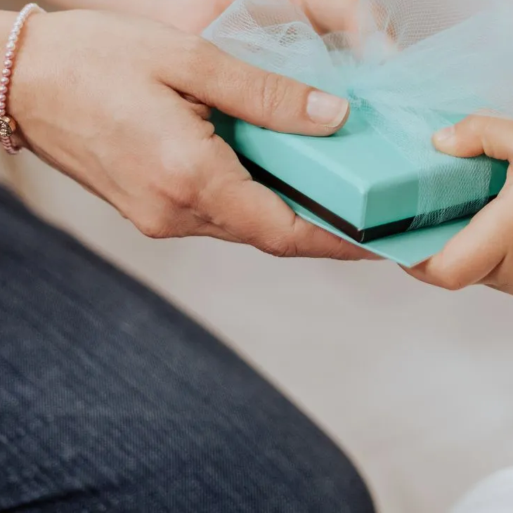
Let me know the length of the gift box lid.

3.7 inches

Work out how far the tulle ribbon is from the camera's viewpoint.

18.2 inches

